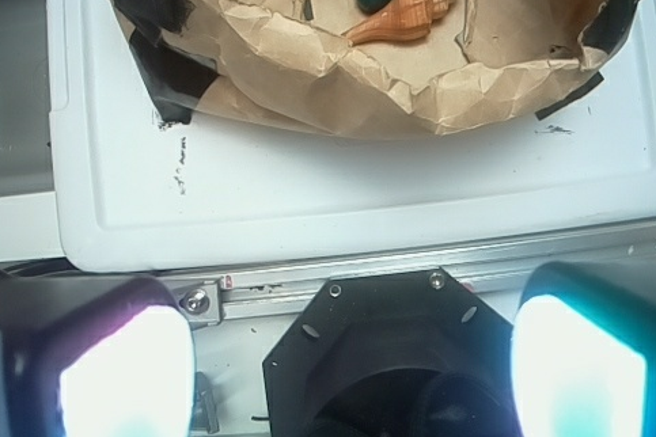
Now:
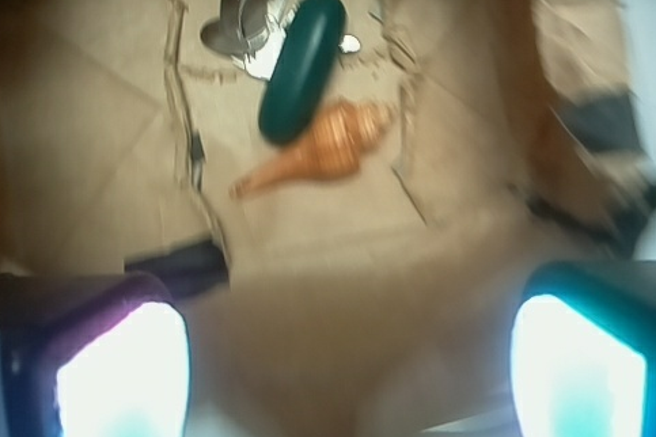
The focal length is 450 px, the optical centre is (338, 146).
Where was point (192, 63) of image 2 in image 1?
out of view
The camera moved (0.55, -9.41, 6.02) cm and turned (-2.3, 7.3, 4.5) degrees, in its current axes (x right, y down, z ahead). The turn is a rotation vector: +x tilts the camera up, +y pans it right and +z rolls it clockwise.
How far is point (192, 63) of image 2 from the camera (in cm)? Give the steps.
In image 1: out of view, so can't triangulate
Depth ≈ 21.1 cm
